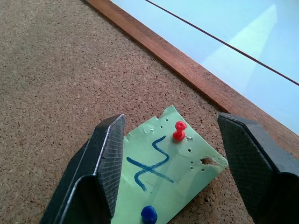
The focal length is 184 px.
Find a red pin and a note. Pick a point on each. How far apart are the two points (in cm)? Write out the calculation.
Red pin: at (178, 130), depth ≈ 11.2 cm
Note: at (161, 180), depth ≈ 10.1 cm
Offset in the image plane ≈ 2.8 cm
Depth offset = 11.2 - 10.1 = 1.1 cm
Total distance = √(offset in the image plane² + depth offset²) = √(2.8² + 1.1²) = 3.0 cm
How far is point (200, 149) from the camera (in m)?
0.108
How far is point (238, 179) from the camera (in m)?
0.080
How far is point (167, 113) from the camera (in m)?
0.122
